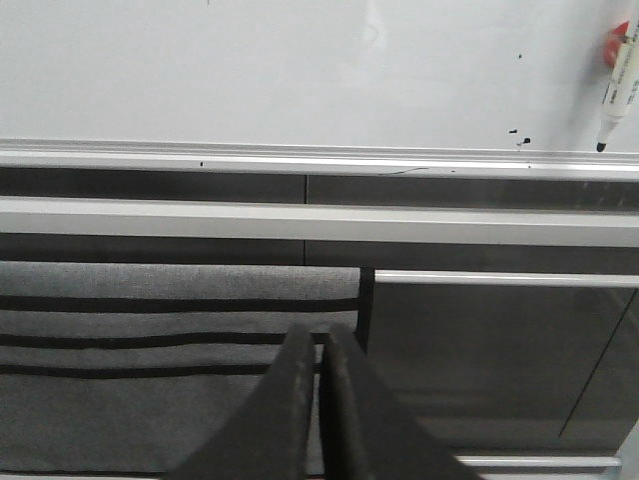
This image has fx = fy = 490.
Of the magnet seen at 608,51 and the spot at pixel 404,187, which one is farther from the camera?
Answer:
the spot at pixel 404,187
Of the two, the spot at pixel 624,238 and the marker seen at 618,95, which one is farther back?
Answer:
The spot at pixel 624,238.
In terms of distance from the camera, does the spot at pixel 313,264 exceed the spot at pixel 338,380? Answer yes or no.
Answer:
yes
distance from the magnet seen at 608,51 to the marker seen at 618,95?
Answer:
Just about 2.6 cm.
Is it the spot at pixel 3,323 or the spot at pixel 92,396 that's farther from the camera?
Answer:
The spot at pixel 92,396, it's more distant.
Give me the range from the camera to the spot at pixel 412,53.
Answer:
Estimated at 28.6 cm.
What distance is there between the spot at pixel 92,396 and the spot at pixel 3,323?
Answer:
They're about 12.9 cm apart.
